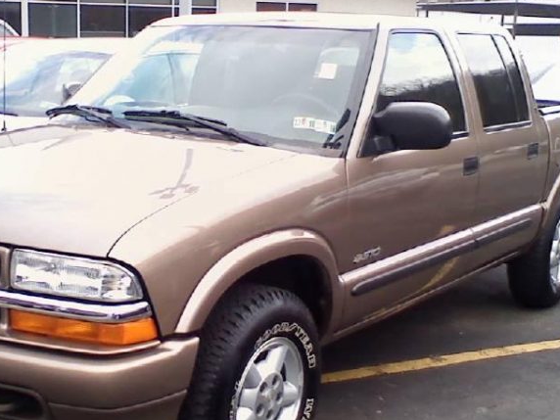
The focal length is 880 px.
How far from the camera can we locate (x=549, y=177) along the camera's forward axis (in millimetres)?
5808

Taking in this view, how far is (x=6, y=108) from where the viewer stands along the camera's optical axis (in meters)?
6.68

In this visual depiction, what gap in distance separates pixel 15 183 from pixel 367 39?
185 cm

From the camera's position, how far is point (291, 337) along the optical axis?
3576mm

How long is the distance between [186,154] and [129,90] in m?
0.96

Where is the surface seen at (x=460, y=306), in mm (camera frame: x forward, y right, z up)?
(6262, 1263, -681)

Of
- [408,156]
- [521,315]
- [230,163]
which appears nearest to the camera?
[230,163]

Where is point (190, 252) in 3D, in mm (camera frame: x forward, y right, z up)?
(3051, -311, -146)

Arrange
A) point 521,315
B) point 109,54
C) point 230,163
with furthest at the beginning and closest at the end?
point 109,54 > point 521,315 > point 230,163

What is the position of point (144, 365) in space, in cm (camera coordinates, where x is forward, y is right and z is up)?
(290, -45, -52)

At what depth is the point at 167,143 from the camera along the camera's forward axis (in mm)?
3872

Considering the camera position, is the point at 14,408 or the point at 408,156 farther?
the point at 408,156

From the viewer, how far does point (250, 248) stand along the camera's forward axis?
3295 mm

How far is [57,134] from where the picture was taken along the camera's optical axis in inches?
163

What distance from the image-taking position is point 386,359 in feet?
16.7

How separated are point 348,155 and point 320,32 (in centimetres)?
78

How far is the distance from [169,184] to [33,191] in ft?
1.66

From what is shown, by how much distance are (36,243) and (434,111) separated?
1.83 metres

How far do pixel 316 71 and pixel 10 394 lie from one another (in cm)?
207

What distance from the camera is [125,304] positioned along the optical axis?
2.89 meters

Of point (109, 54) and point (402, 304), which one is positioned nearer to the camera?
point (402, 304)

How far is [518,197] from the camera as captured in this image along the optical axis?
5.40 m

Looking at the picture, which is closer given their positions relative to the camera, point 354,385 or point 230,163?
point 230,163
